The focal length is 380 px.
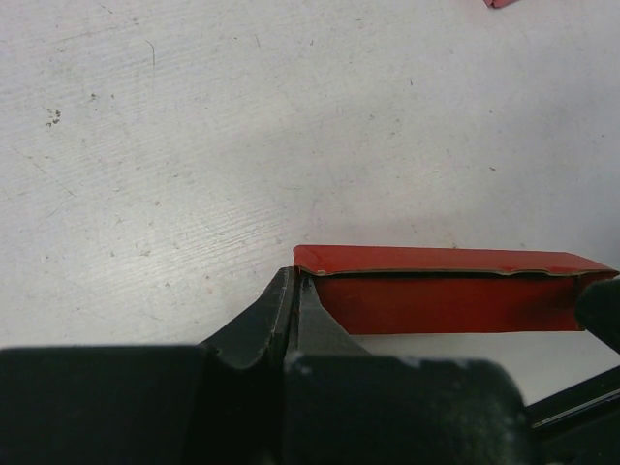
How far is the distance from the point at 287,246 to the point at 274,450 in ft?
0.537

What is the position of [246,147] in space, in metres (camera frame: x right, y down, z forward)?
(-0.039, -0.056, 0.240)

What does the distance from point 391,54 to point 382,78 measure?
2.0 cm

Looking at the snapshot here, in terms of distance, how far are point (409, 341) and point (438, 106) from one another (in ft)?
0.513

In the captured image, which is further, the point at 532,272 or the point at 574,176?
the point at 574,176

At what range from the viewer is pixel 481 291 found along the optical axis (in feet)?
0.546

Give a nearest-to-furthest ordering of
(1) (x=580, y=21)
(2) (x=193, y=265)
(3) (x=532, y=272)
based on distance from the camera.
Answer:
(3) (x=532, y=272), (2) (x=193, y=265), (1) (x=580, y=21)

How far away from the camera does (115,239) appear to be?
0.741 feet

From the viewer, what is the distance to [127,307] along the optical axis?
0.726 ft

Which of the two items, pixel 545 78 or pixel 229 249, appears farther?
pixel 545 78

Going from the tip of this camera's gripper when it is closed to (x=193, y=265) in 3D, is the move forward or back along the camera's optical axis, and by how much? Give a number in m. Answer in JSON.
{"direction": "forward", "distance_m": 0.079}

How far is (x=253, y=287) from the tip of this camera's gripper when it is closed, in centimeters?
8.6

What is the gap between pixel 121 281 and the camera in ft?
0.732

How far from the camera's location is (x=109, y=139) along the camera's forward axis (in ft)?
0.766

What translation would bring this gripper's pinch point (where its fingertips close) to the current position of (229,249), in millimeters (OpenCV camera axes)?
(-43, -10, 82)

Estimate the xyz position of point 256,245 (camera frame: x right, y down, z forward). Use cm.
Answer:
(-3.2, 0.5, 23.3)

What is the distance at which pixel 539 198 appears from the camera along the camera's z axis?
0.254m

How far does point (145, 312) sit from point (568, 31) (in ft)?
1.137

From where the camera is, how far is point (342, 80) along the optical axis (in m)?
0.252

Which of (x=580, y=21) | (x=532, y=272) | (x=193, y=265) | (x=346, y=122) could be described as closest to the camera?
(x=532, y=272)

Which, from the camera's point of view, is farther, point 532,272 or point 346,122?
point 346,122

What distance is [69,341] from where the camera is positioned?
216 millimetres

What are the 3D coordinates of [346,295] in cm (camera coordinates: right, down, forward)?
(1.6, 2.5, 15.9)

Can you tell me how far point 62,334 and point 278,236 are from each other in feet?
0.447

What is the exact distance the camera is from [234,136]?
241 mm

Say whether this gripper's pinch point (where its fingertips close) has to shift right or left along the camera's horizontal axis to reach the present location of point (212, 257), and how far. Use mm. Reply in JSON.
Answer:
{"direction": "left", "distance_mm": 52}

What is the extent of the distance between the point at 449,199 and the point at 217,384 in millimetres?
234
